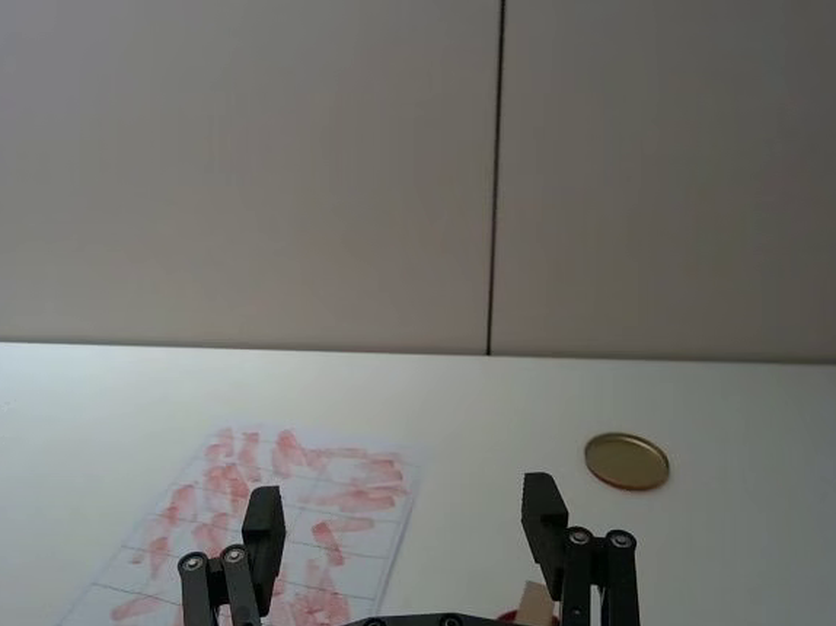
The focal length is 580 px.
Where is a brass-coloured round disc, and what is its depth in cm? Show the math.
Position in the image: (627, 462)
Edge pixels: (585, 455), (668, 467)
Size in the image = √((668 - 585)² + (467 - 455)²) = 84 px
Physical size ≈ 6.5 cm
Depth = focal length · physical size / size in the image = 580 · 6.5 / 84 = 44.9 cm
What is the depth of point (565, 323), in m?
0.600
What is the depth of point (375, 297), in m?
0.616
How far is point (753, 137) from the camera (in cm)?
48.2
